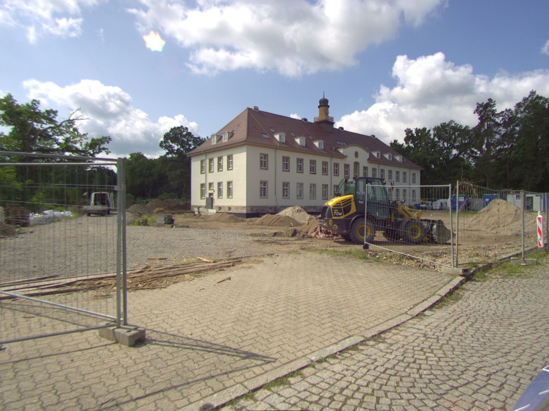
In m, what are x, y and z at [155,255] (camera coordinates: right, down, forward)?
(-3.21, 1.31, 9.27)

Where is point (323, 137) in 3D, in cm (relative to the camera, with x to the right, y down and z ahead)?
(899, -1213, 6241)

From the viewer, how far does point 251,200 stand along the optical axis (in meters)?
46.7

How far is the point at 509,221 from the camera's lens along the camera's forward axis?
77.0 feet

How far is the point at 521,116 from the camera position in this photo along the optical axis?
238ft

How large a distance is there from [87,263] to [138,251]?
181 cm

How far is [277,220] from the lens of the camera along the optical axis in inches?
1214

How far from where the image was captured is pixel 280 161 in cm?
5011

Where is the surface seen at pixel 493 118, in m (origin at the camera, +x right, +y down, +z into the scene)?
(47.38, -18.04, 72.55)

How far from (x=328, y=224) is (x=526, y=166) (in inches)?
2874

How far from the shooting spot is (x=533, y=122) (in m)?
65.1

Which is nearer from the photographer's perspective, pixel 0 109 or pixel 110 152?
pixel 0 109

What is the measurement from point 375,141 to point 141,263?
74791 mm

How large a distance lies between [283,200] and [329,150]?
44.7 feet

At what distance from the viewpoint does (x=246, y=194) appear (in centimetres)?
4623

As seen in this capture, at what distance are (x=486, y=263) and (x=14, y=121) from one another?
62.3 m

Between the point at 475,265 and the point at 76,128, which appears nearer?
the point at 475,265

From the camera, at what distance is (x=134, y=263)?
26.5ft

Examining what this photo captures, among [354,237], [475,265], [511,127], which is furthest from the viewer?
[511,127]

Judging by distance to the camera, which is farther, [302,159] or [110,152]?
[110,152]

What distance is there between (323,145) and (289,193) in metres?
11.9

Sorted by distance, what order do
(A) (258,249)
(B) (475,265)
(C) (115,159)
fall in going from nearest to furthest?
(C) (115,159) → (B) (475,265) → (A) (258,249)

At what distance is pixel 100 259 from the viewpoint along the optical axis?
28.8 ft
